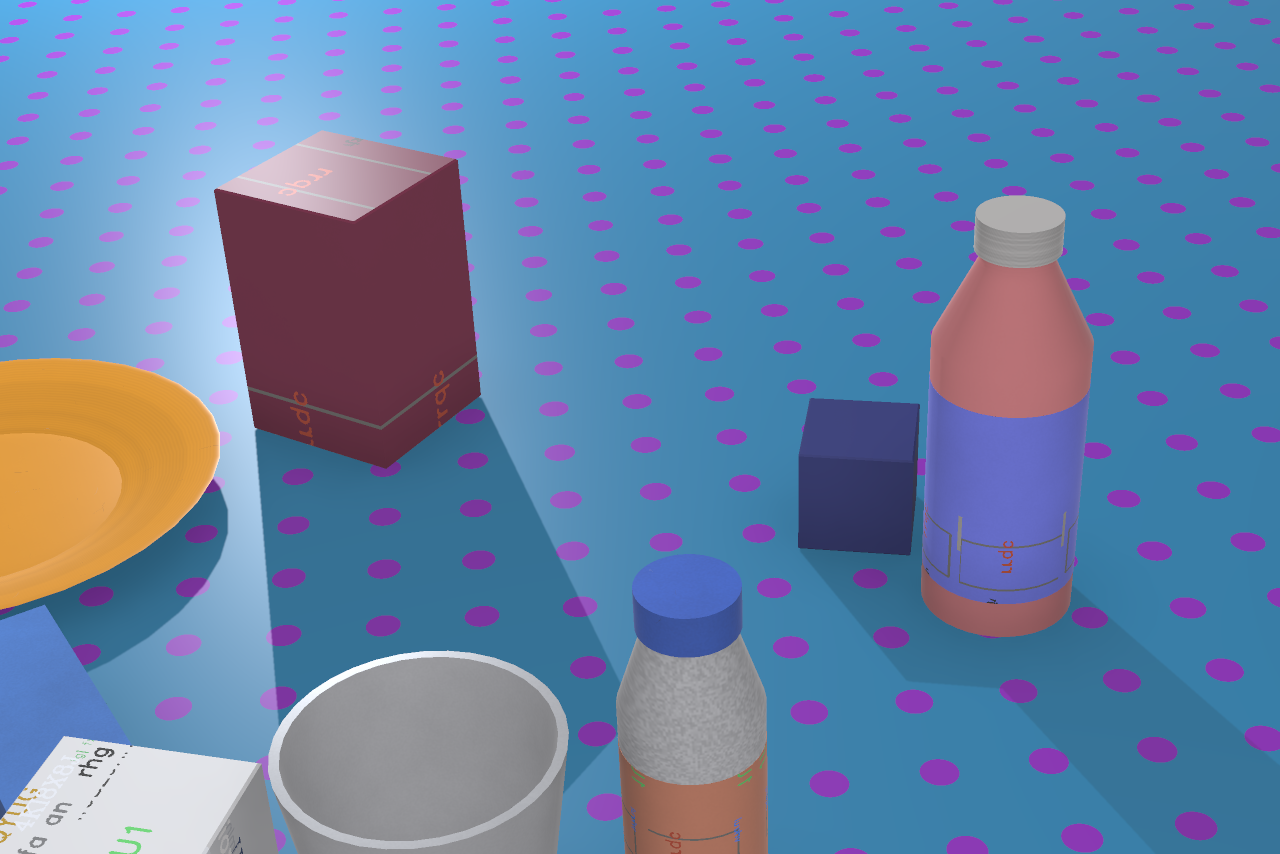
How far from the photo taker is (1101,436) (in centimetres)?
82.4

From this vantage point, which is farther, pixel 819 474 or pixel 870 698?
pixel 819 474

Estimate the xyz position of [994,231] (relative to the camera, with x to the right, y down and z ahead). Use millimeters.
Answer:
(118, -65, 642)

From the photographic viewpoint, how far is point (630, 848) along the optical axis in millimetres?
561

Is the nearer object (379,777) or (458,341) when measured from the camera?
(379,777)

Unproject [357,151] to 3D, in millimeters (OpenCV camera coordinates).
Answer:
(-121, -118, 827)

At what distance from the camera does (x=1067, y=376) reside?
2.153 ft

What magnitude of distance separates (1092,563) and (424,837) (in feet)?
0.972

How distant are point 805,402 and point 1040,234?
0.769 ft

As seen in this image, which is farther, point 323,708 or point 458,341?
point 458,341

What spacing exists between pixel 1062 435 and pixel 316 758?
11.07 inches

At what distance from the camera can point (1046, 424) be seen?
0.663 metres

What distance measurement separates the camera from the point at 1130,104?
44.84 inches

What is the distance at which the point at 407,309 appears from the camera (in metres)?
0.810

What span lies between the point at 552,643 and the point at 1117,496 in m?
0.243

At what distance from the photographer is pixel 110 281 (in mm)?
994

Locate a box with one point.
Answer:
(351, 294)

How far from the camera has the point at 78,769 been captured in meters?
0.554
